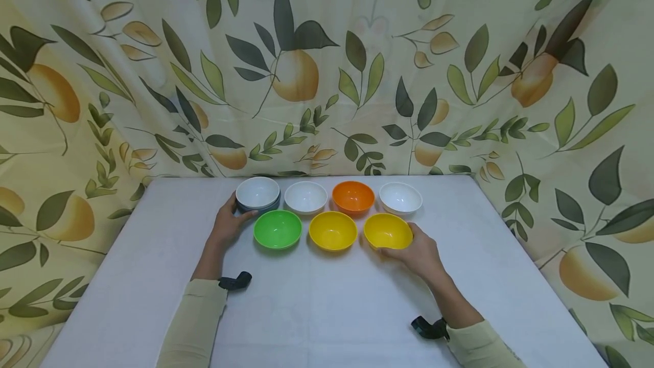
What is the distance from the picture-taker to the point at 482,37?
473mm

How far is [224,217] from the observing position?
572mm

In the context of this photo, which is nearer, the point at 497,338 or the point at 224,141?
the point at 497,338

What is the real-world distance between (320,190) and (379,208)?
171mm

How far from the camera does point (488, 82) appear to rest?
1.725ft

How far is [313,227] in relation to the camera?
57.7cm

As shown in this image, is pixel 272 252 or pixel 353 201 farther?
pixel 353 201

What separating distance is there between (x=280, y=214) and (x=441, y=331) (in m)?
0.401

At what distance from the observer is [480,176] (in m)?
0.742

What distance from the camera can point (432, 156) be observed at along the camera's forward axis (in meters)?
0.726

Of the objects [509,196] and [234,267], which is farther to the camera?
[509,196]

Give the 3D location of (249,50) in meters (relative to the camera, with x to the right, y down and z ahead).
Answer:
(-0.122, -0.271, 0.445)

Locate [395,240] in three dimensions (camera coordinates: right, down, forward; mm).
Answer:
(191, 149, 589)

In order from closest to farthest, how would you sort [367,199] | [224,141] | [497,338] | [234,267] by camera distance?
[497,338] → [234,267] → [224,141] → [367,199]

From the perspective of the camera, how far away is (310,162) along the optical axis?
27.26 inches

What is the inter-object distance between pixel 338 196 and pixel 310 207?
0.089 metres

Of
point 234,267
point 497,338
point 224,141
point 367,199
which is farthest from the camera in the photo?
point 367,199

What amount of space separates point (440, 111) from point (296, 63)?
37.5 centimetres

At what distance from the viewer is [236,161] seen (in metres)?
0.667

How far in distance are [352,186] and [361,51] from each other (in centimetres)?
35.3

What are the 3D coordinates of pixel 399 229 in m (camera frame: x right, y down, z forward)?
(0.202, 0.120, 0.592)

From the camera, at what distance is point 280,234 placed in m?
0.585

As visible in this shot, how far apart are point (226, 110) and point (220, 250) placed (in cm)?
34.2
